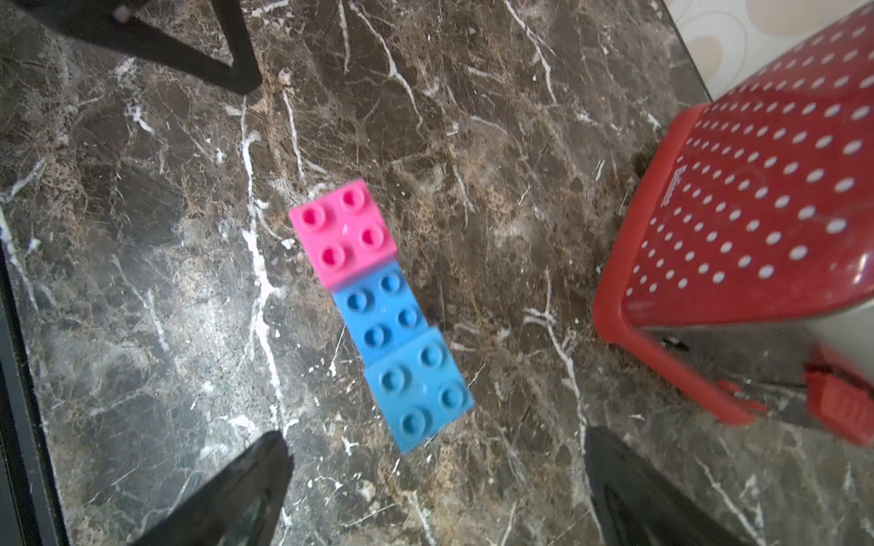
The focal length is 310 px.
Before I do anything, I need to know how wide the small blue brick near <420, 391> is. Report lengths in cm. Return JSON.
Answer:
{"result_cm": 3.1}
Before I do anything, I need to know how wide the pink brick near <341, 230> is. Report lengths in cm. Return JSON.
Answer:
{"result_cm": 3.1}
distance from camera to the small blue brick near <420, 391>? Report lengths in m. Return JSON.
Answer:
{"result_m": 0.113}
